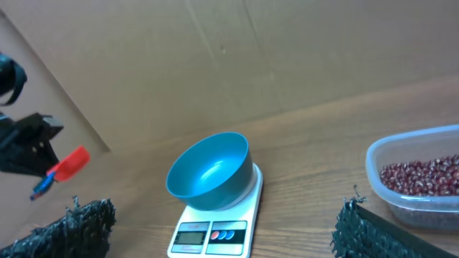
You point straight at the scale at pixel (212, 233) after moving 0.027 m to the left and 0.253 m down.
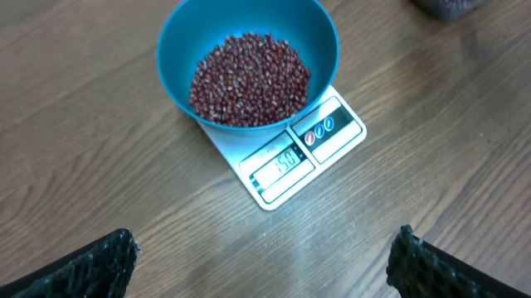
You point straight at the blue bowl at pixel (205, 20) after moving 0.066 m to the left and 0.071 m up.
